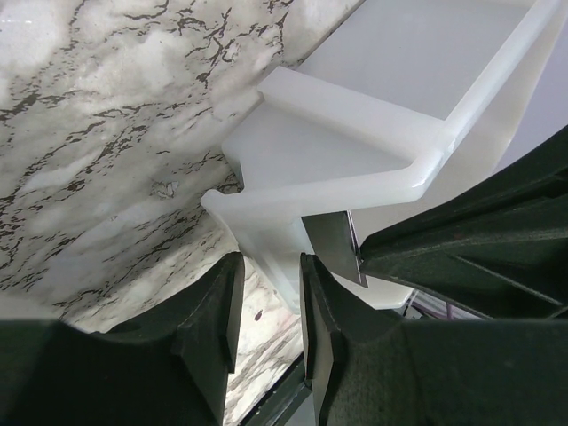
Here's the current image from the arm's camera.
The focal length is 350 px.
(1) Need to know if the spot at (135, 367) is further from the camera than the spot at (439, 244). Answer yes or no.
Solution: No.
(2) What is the distance between the camera and the spot at (232, 276) in inches? Roughly is fine.
Solution: 5 inches.
(3) Range to the spot at (301, 152) in inches? Roughly is fine.
Solution: 5 inches.
(4) Estimate the distance between the camera and the spot at (154, 191). Report lengths in inches. Roughly is fine.
Solution: 5 inches.
(5) camera to the spot at (449, 253) distance pls
Report lengths in inches. Roughly is fine.
Solution: 5 inches.
(6) Does the gap between the lens and the spot at (338, 56) exceed 2 inches? Answer yes or no.
Solution: Yes.
